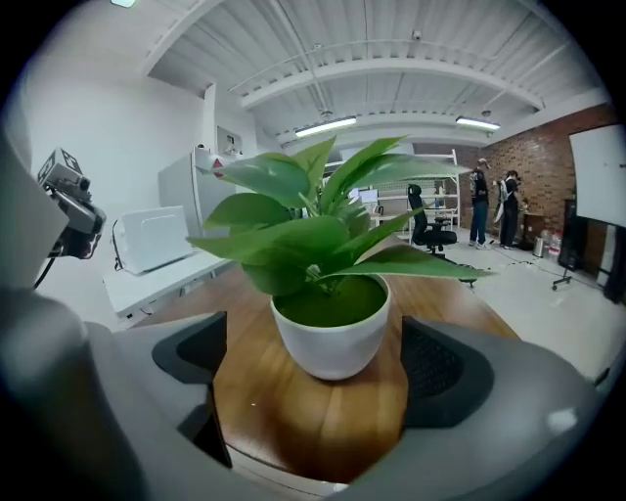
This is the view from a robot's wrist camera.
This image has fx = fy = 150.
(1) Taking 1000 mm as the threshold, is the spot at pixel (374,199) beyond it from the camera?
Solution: yes
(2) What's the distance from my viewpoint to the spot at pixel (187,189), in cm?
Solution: Depth: 87.9 cm.
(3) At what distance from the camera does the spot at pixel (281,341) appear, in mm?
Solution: 157 mm, roughly.
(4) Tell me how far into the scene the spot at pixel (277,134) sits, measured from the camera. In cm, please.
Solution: It's 306.8 cm away.
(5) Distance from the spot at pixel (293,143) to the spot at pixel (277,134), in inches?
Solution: Close to 20.3 in.
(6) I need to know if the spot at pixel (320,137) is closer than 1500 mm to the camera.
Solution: no
